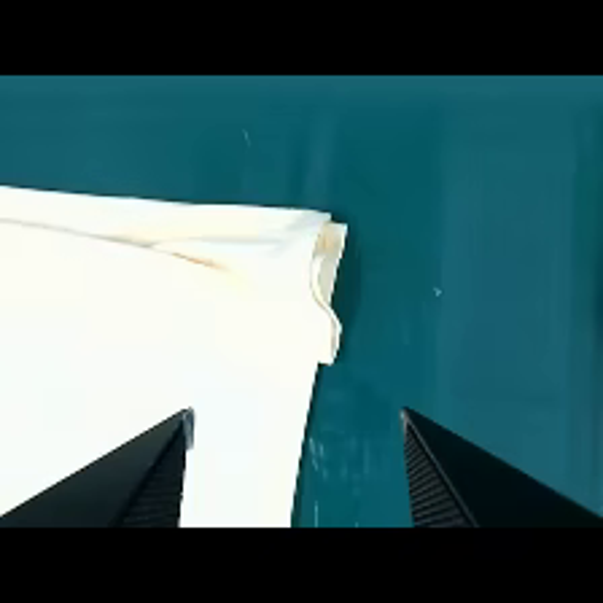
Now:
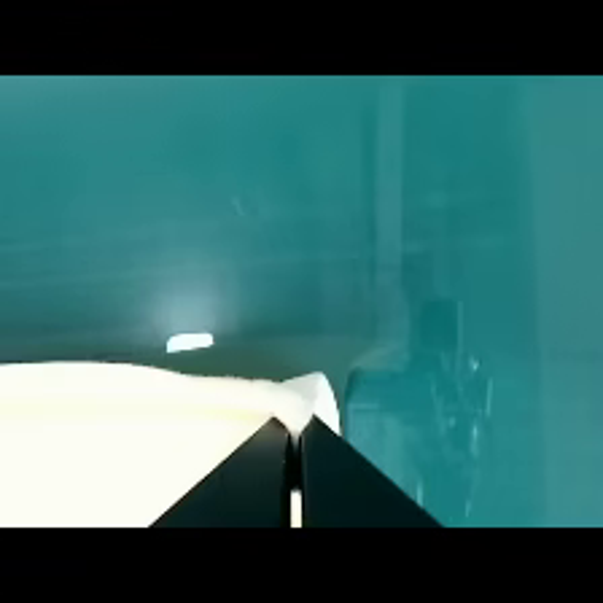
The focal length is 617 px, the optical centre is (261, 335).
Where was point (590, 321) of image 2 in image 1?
[531, 266]
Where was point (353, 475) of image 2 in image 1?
on the gripper
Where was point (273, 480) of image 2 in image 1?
on the gripper
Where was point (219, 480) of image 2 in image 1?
on the gripper
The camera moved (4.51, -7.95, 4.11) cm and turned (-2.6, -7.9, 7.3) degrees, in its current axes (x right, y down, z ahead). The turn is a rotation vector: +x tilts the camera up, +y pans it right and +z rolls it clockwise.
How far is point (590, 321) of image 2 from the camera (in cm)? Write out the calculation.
In image 1: (531, 266)
Lens distortion: small
With the camera's turn undone = (531, 266) rotated by (2.6, 7.9, -7.3) degrees = (628, 189)
Parallax in y = 189 - 321 = -132 px
Pixels from centre = 189 - 335 = -146 px
Depth = (focal length * move down - pixels from centre * move ahead) / parallax = (617 * (-7.95) - (-146) * 4.11) / (-132) = (-4905.15 - (-600.06)) / (-132) = -4305.09 / (-132) = 32.6 cm
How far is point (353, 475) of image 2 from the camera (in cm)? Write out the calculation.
In image 1: it moves with the camera, so can't triangulate
Estimated depth: about 12.5 cm
